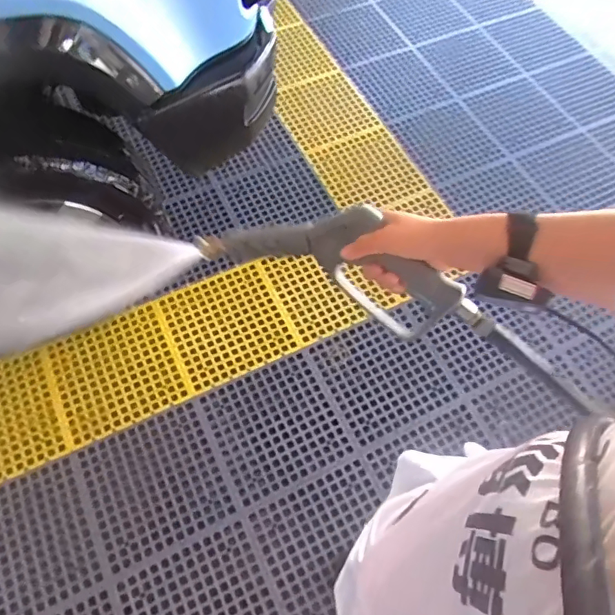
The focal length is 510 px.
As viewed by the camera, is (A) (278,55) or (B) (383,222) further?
(A) (278,55)

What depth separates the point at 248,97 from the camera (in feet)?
4.226

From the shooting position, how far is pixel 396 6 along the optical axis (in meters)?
2.417

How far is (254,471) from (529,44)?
7.288 ft

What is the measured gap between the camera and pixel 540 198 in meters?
2.022

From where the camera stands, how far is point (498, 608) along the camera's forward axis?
0.276 metres

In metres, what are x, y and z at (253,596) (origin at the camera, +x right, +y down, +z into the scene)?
(-0.150, 0.802, 1.411)

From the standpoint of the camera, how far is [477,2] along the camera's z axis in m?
2.320

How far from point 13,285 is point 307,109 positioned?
1398 millimetres

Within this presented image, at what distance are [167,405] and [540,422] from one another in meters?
1.292

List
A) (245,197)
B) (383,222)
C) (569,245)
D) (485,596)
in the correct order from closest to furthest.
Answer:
(485,596), (569,245), (383,222), (245,197)

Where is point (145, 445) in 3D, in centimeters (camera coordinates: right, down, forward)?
(-50.6, 43.0, 159.3)

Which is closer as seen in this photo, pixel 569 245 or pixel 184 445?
pixel 569 245

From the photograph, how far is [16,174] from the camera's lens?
115.2cm

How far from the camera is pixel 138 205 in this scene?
1385 millimetres

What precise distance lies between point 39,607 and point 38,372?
692mm

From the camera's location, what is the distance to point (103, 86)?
113.1cm

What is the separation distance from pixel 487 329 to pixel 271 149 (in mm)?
1643

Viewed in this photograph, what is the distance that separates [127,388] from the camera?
1646 millimetres

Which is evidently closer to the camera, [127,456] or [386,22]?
[127,456]

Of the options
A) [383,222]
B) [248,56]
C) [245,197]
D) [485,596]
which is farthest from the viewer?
[245,197]

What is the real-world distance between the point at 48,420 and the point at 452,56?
2.197 metres

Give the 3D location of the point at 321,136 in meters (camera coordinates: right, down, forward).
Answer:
(0.059, -0.709, 2.115)
